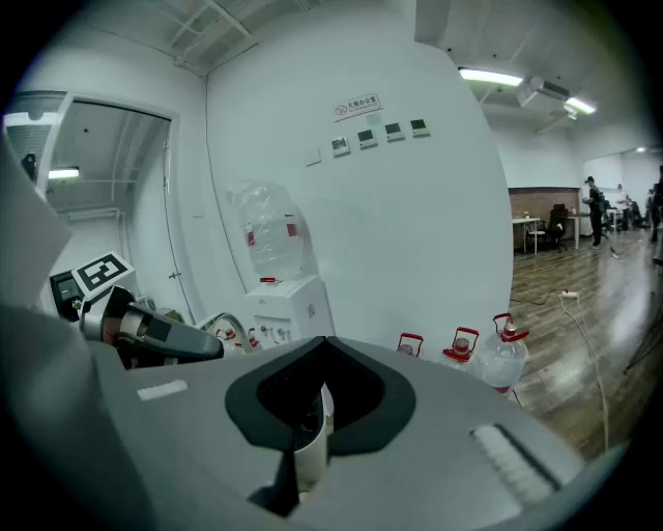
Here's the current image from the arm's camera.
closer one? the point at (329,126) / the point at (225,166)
The point at (329,126)

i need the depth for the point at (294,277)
Approximately 0.709 m

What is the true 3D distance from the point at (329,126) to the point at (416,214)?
Approximately 0.611 m

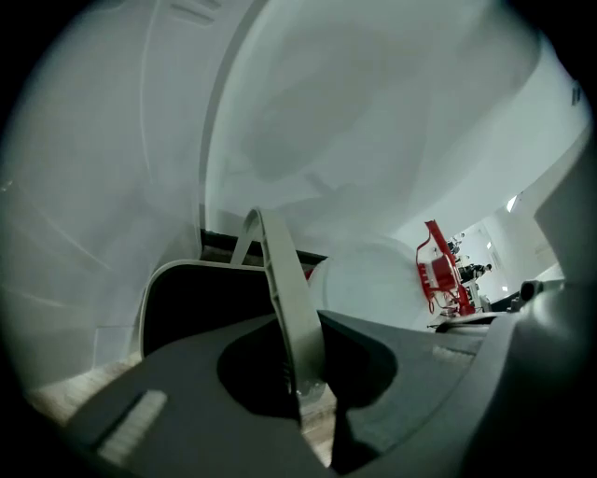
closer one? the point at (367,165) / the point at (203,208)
The point at (367,165)

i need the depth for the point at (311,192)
Approximately 0.279 m

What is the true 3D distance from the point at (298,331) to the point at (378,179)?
Approximately 0.296 m

